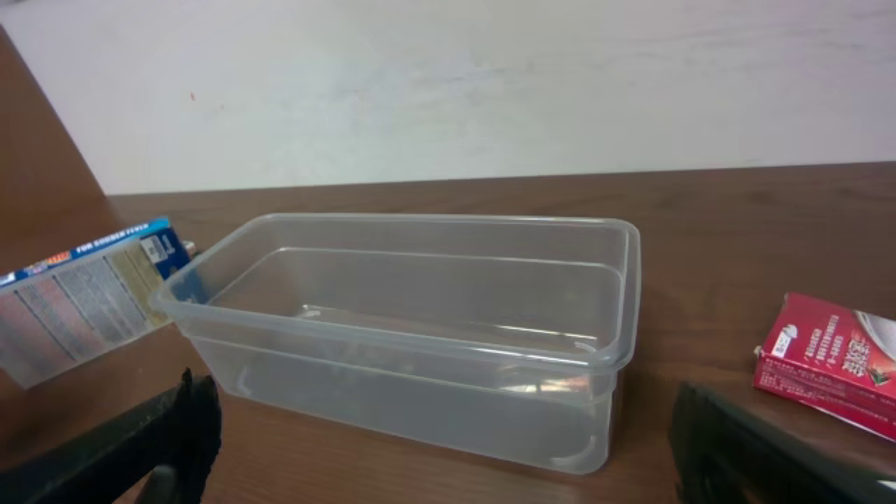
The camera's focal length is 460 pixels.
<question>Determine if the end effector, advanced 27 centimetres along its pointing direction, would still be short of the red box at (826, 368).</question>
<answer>nope</answer>
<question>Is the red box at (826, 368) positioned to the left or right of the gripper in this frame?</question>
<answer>right</answer>
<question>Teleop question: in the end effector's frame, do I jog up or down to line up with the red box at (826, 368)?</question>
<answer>down</answer>
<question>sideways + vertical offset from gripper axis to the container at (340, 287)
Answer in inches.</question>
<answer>4 to the left, 5 down</answer>
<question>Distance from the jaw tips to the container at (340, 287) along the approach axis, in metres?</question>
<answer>0.28</answer>
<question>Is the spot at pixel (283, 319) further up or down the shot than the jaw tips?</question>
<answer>up</answer>
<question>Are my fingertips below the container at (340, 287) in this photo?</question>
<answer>yep</answer>
